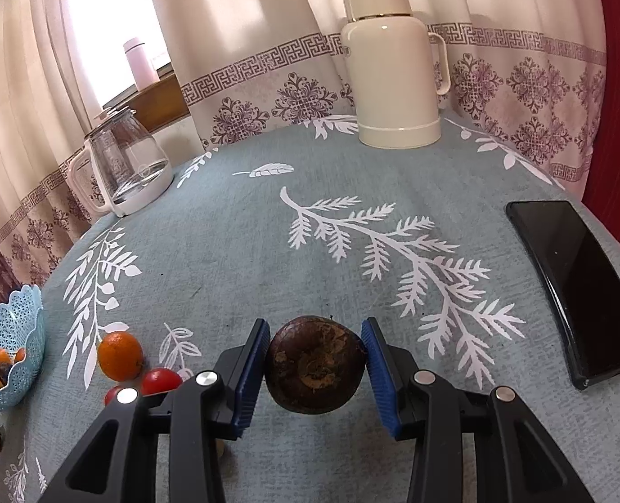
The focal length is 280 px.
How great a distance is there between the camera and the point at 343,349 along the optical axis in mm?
102

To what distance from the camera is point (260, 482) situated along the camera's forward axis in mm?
100

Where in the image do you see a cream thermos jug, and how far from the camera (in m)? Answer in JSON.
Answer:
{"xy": [393, 66], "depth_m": 0.274}

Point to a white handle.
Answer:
(78, 177)

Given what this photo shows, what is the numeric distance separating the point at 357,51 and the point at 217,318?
33.9 centimetres

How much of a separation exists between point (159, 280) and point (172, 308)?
0.05 meters

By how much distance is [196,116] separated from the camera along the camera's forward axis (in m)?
0.52

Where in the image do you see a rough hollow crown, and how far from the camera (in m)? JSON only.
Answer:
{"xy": [314, 370], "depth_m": 0.096}

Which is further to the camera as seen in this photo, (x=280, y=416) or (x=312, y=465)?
(x=280, y=416)

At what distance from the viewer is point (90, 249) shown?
0.37 metres

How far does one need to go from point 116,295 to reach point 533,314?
0.38 meters

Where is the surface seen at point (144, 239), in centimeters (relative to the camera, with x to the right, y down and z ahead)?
(-22.7, -1.7, 33.1)

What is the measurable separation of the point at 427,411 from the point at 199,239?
277 mm

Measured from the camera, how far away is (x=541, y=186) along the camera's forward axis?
20.2cm

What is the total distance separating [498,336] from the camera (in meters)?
0.13

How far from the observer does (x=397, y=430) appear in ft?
0.21

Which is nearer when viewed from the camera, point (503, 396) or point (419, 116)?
point (503, 396)

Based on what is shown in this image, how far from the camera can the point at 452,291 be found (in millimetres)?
158

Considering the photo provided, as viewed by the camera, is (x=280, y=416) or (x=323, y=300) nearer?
(x=280, y=416)

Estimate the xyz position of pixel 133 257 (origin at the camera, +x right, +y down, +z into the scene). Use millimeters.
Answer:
(-227, 7, 306)

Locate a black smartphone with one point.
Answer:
[577, 291]
